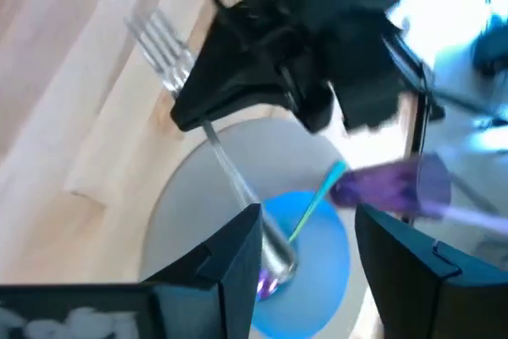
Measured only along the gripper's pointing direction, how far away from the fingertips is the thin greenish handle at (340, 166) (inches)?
Approximately 10.2 in.

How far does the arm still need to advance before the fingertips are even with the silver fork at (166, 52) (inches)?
Approximately 10.9 in.

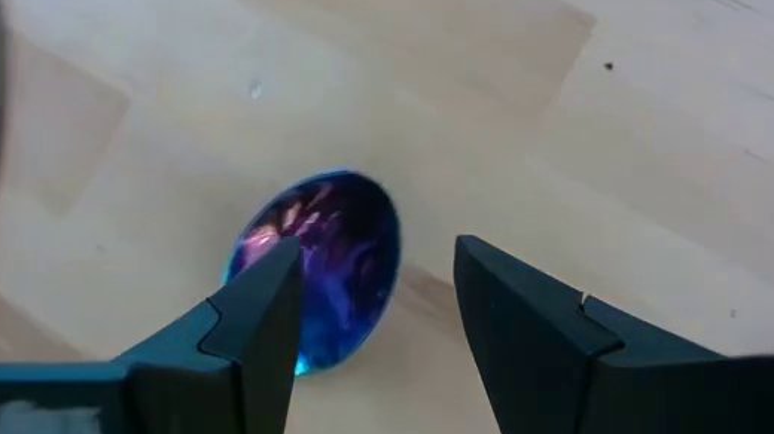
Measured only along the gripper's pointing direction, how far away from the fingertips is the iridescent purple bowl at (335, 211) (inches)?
Approximately 0.8 in.

